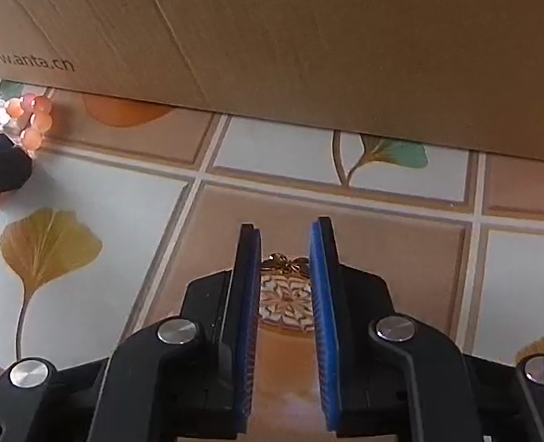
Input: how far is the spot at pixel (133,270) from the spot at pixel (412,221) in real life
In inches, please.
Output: 3.7
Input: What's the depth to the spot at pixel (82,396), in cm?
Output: 7.5
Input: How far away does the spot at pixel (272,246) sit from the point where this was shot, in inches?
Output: 6.1
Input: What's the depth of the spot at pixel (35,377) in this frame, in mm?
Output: 71
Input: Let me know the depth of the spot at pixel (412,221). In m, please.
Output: 0.148
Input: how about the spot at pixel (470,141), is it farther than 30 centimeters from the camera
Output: no
